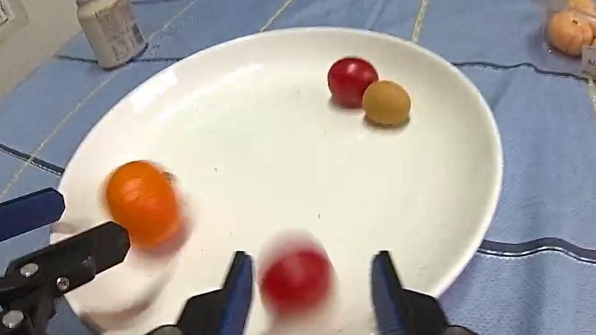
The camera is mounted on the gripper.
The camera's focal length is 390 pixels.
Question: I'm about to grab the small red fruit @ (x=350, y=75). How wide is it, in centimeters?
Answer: 2.7 cm

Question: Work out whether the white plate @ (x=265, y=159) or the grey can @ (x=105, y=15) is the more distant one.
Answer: the grey can

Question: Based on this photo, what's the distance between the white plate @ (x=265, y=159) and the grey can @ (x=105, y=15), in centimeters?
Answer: 27.6 cm

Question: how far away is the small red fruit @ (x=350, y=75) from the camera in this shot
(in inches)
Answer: 9.6 in

